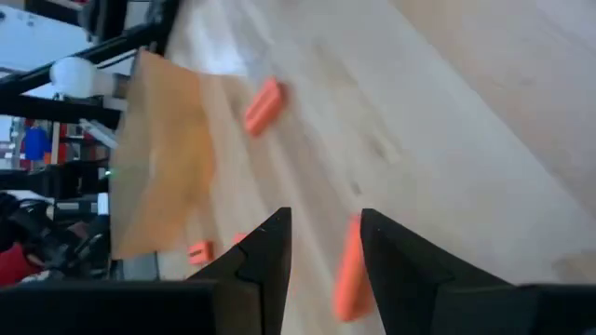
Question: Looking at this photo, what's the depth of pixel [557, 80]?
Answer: 11.2 centimeters

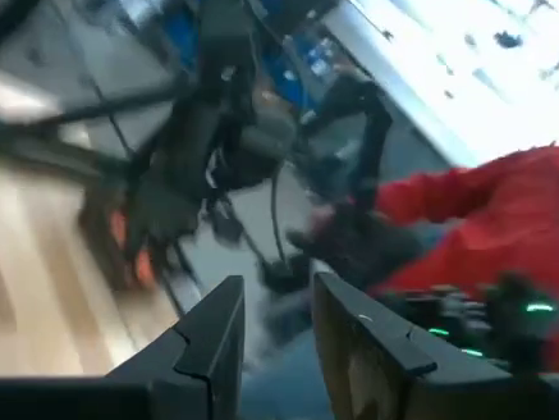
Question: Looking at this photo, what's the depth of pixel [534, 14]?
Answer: 315.4 centimeters

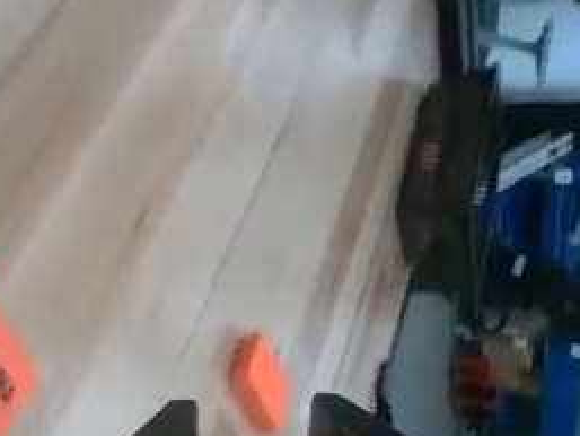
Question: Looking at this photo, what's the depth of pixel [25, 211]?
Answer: 17.5 centimeters

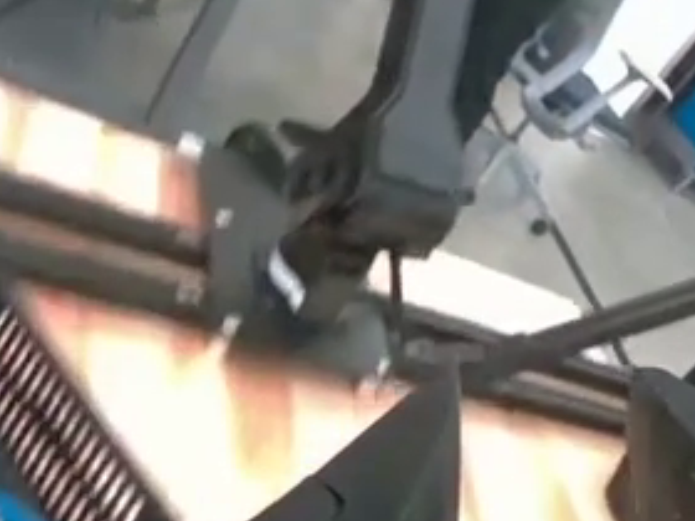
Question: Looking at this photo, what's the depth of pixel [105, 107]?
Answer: 194.5 centimeters

